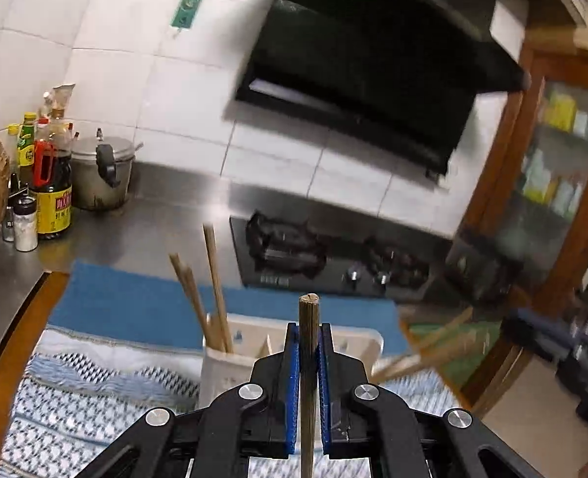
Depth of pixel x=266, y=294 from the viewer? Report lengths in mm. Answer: Around 587mm.
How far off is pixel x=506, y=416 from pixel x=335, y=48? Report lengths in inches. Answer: Approximately 81.2in.
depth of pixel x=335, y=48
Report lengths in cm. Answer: I'd say 83.7cm.
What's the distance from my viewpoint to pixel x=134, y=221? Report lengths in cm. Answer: Close to 76.7cm.
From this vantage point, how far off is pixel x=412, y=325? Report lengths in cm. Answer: 79.3cm or so.
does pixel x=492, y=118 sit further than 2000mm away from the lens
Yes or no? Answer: no
